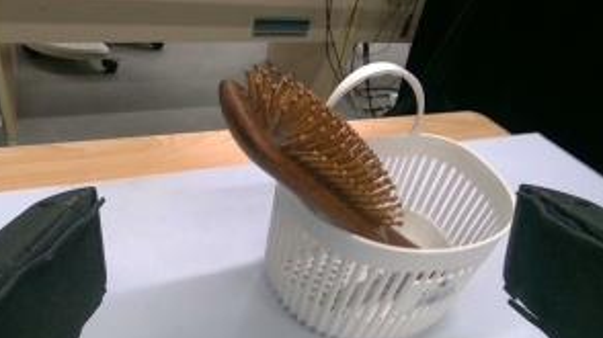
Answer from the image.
The real-world length of the brown wooden hairbrush comes to approximately 5.0 inches.
